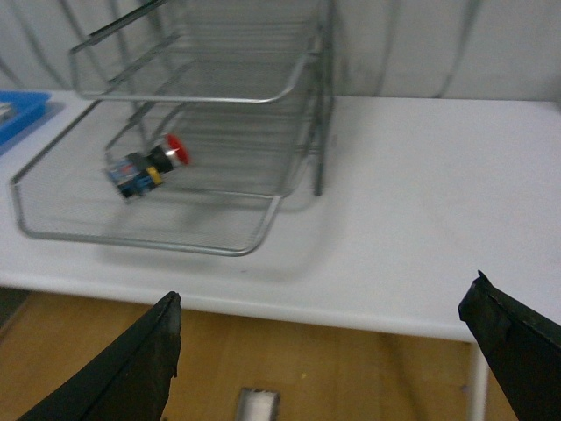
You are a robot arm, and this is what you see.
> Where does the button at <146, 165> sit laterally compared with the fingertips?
Left 14.8 cm
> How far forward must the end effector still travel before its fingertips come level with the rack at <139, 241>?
17.8 cm
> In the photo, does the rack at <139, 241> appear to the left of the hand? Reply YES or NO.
YES
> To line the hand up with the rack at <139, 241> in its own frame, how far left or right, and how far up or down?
Left 13.3 cm; down 10.5 cm
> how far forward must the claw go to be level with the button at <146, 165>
26.2 cm
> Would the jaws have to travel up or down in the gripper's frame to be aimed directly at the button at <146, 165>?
Down
